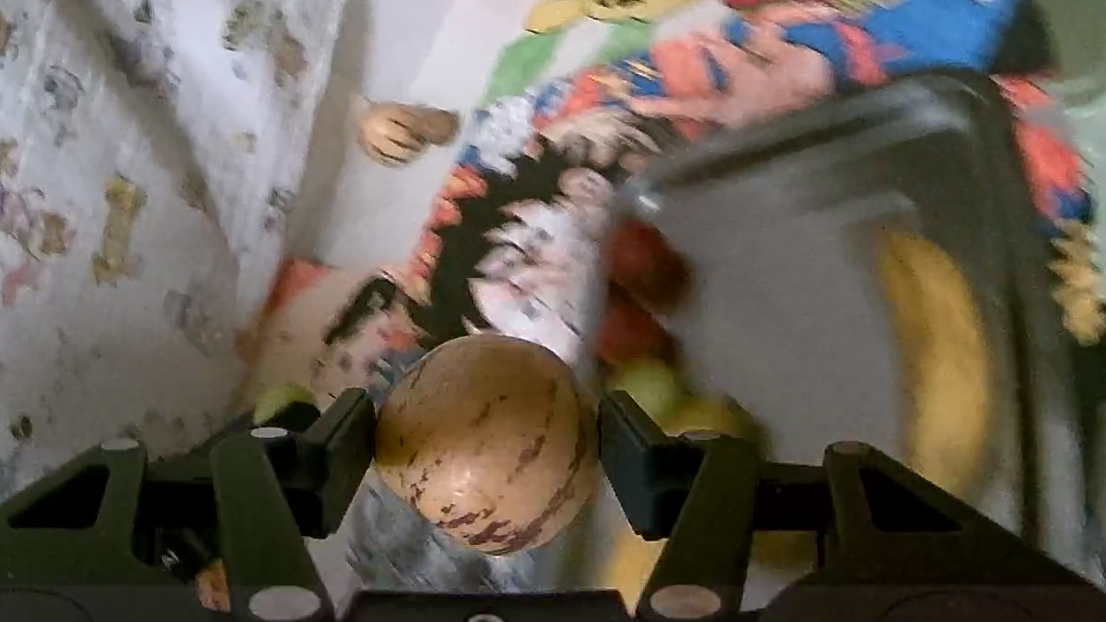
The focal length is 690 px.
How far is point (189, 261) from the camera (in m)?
0.438
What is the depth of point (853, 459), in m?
0.081
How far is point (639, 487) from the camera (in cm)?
10.2
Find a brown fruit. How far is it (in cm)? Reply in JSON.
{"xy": [486, 435], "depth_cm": 12.7}
